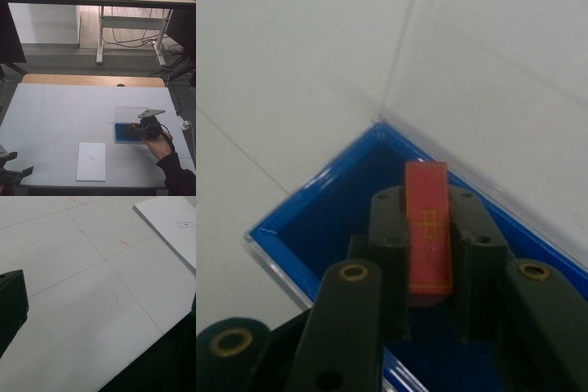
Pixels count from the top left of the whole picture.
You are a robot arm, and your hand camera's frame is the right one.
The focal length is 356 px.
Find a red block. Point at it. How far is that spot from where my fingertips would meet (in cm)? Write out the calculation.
Where the fingertips would meet: pixel (417, 216), depth ≈ 11.2 cm
Red block: pixel (428, 237), depth ≈ 9.0 cm
Forward = object depth - fingertip depth = 9.0 - 11.2 = -2.2 cm
Right of the fingertips ≈ 0.1 cm
Down from the fingertips ≈ 0.4 cm
Total distance = sqrt(forward^2 + right^2 + down^2) = sqrt((-2.2)^2 + 0.1^2 + 0.4^2) = 2.2 cm
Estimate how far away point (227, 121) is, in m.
0.20
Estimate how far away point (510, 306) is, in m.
0.07
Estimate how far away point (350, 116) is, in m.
0.20
